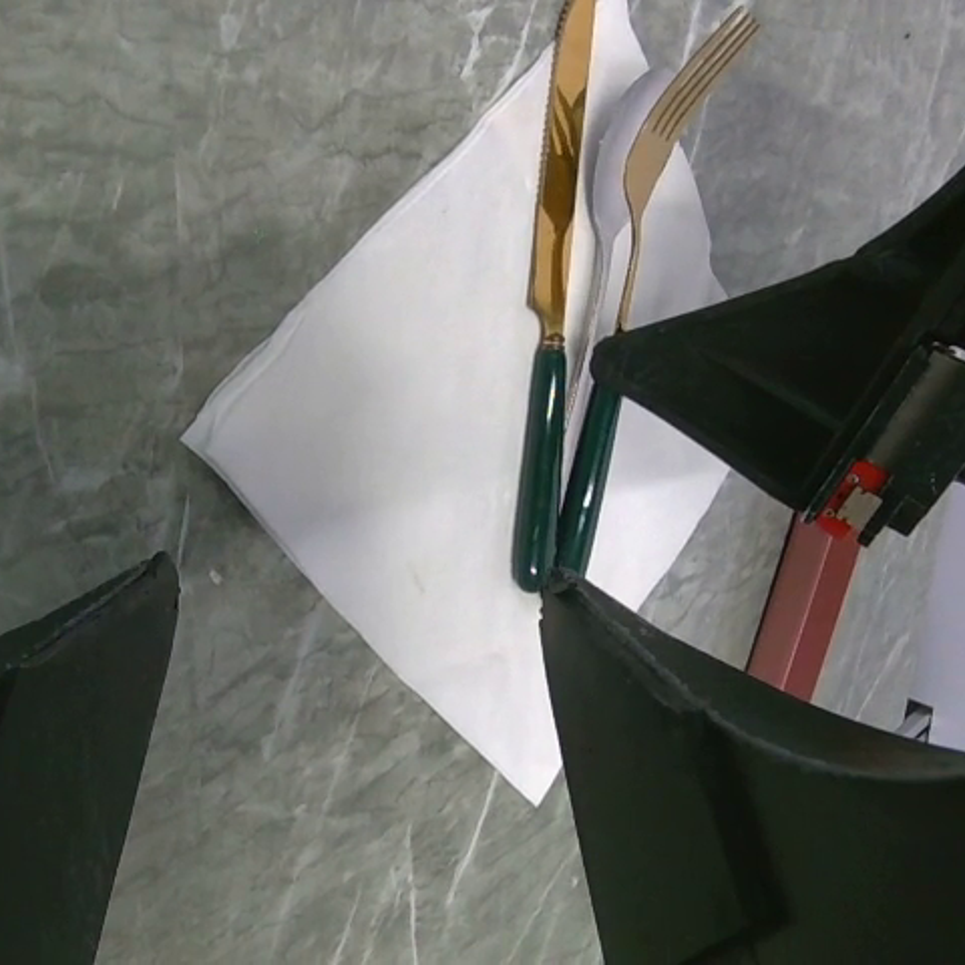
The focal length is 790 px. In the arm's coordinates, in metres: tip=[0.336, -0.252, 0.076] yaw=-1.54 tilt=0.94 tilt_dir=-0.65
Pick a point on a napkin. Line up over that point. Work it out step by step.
Napkin: at (364, 431)
Going straight down, the gripper lands at: (201, 518)
Error right in the picture ≈ 0.050 m
Error up in the picture ≈ 0.018 m
Picture right, in the arm's axes = (cos(yaw), sin(yaw)) = (cos(-1.54), sin(-1.54)) = (0.031, -1.000)
Picture up, in the arm's axes = (-sin(yaw), cos(yaw)) = (1.000, 0.031)
Move = error right × picture right + error up × picture up = 0.050 × (0.031, -1.000) + 0.018 × (1.000, 0.031) = (0.020, -0.049) m
Goal = tip + move = (0.336, -0.252) + (0.020, -0.049) = (0.356, -0.301) m
Distance to move = √(0.020² + (-0.049)²) = 0.053 m
Lined up to begin with (within 0.02 m)? 0.053 ≥ 0.02, so no
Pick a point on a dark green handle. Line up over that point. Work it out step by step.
Dark green handle: at (543, 431)
Going straight down, the gripper lands at: (201, 518)
Error right in the picture ≈ 0.118 m
Error up in the picture ≈ 0.014 m
Picture right, in the arm's axes = (cos(yaw), sin(yaw)) = (cos(-1.54), sin(-1.54)) = (0.031, -1.000)
Picture up, in the arm's axes = (-sin(yaw), cos(yaw)) = (1.000, 0.031)
Move = error right × picture right + error up × picture up = 0.118 × (0.031, -1.000) + 0.014 × (1.000, 0.031) = (0.018, -0.118) m
Goal = tip + move = (0.336, -0.252) + (0.018, -0.118) = (0.354, -0.370) m
Distance to move = √(0.018² + (-0.118)²) = 0.119 m
Lined up to begin with (within 0.02 m)? 0.119 ≥ 0.02, so no
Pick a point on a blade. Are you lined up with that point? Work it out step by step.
Blade: at (565, 109)
Going straight down, the gripper lands at: (201, 518)
Error right in the picture ≈ 0.123 m
Error up in the picture ≈ 0.113 m
Picture right, in the arm's axes = (cos(yaw), sin(yaw)) = (cos(-1.54), sin(-1.54)) = (0.031, -1.000)
Picture up, in the arm's axes = (-sin(yaw), cos(yaw)) = (1.000, 0.031)
Move = error right × picture right + error up × picture up = 0.123 × (0.031, -1.000) + 0.113 × (1.000, 0.031) = (0.117, -0.119) m
Goal = tip + move = (0.336, -0.252) + (0.117, -0.119) = (0.453, -0.371) m
Distance to move = √(0.117² + (-0.119)²) = 0.167 m
Lined up (within 0.02 m)? 0.167 ≥ 0.02, so no
